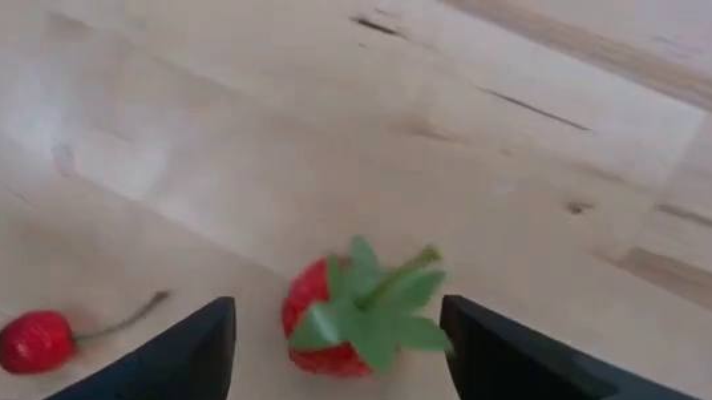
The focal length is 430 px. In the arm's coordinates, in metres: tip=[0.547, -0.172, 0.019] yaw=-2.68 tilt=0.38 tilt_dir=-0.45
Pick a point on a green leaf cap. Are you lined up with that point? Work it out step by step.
Green leaf cap: pixel (334, 319)
Going straight down, the gripper lands at: (343, 314)
Offset right in the image ≈ 0.000 m
Offset up in the image ≈ 0.002 m
Image right, in the arm's axes = (cos(yaw), sin(yaw)) = (cos(-2.68), sin(-2.68)) = (-0.895, -0.445)
Image up, in the arm's axes = (-sin(yaw), cos(yaw)) = (0.445, -0.895)
Move = offset right × image right + offset up × image up = 0.000 × (-0.895, -0.445) + 0.002 × (0.445, -0.895) = (0.001, -0.002) m
Goal = tip + move = (0.547, -0.172) + (0.001, -0.002) = (0.548, -0.174) m
Distance to move = √(0.001² + (-0.002)²) = 0.002 m
Lined up (within 0.02 m)? 0.002 < 0.02, so yes
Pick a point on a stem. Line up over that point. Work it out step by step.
Stem: pixel (142, 312)
Going straight down, the gripper lands at: (343, 314)
Offset right in the image ≈ -0.068 m
Offset up in the image ≈ -0.007 m
Image right, in the arm's axes = (cos(yaw), sin(yaw)) = (cos(-2.68), sin(-2.68)) = (-0.895, -0.445)
Image up, in the arm's axes = (-sin(yaw), cos(yaw)) = (0.445, -0.895)
Move = offset right × image right + offset up × image up = -0.068 × (-0.895, -0.445) + (-0.007) × (0.445, -0.895) = (0.058, 0.037) m
Goal = tip + move = (0.547, -0.172) + (0.058, 0.037) = (0.605, -0.135) m
Distance to move = √(0.058² + 0.037²) = 0.069 m
Lined up before the move (within 0.02 m)? 0.069 ≥ 0.02, so no
